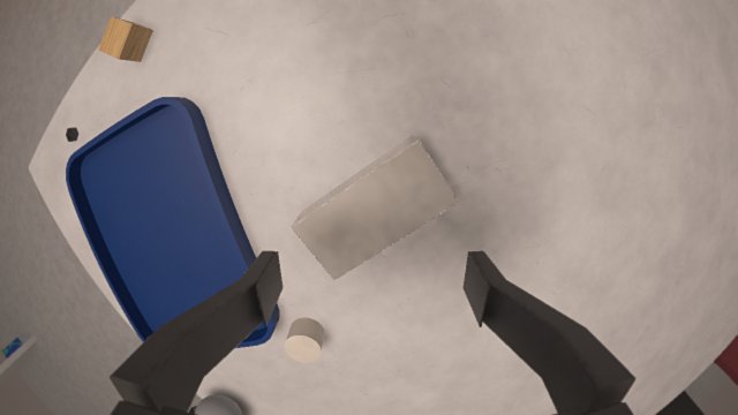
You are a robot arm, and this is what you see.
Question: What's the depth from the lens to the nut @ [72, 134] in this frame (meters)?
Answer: About 0.264 meters.

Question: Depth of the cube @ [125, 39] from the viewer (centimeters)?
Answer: Looks like 20.7 centimeters.

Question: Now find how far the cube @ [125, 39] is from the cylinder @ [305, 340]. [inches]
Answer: Best guess: 13.1 inches.

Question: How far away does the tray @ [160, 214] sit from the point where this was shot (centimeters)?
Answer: Roughly 28.8 centimeters from the viewpoint.

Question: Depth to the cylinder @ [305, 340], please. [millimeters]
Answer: Roughly 295 millimeters from the viewpoint.

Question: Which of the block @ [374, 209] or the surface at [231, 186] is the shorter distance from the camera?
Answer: The nearer one is the block @ [374, 209].

